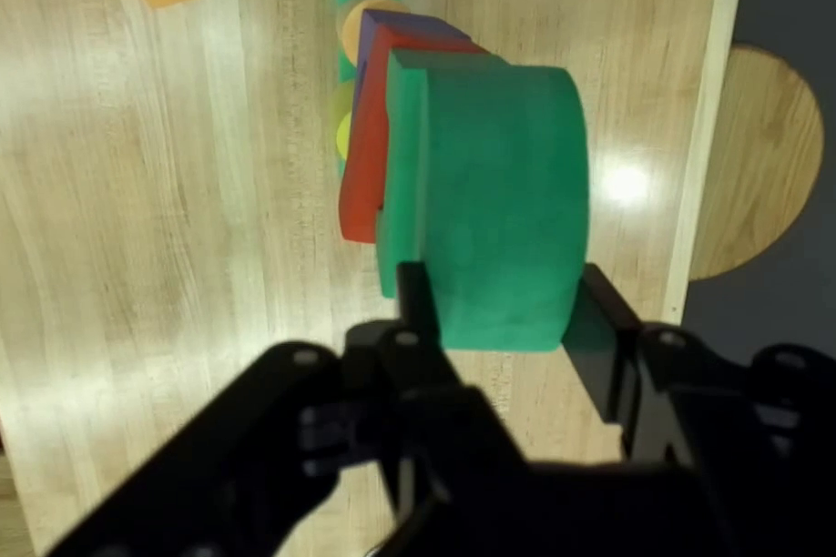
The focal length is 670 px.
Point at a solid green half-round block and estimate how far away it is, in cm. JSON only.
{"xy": [496, 166], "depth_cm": 15.8}
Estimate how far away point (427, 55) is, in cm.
20.5
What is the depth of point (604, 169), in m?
0.554
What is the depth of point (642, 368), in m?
0.124
